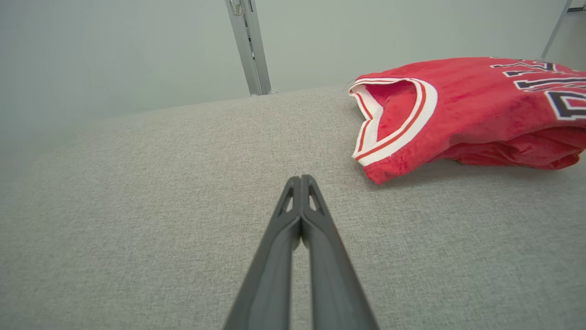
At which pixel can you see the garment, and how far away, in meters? (x=480, y=110), 0.173 m
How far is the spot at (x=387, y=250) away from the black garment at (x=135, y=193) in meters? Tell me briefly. No black garment in view, so I can't say.
